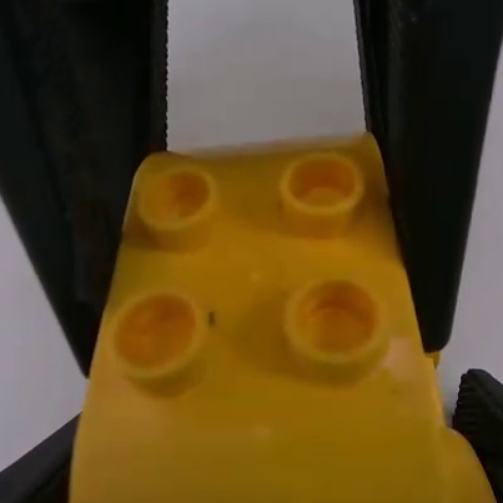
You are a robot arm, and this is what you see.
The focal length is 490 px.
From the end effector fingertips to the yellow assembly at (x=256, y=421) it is 2.1 in.
